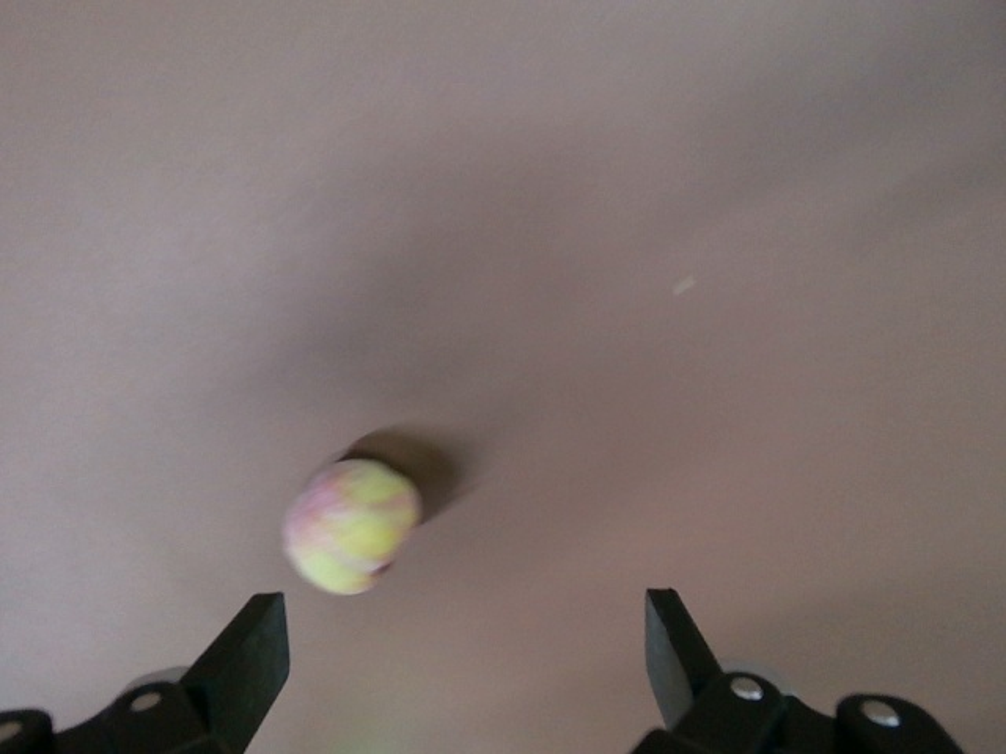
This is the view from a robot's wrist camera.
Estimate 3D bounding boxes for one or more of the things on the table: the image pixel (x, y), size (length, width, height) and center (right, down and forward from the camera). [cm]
yellow and pink ball: [351, 522], [6.5, 6.1, 7.1], [-8.7, 7.7, 36.1] cm

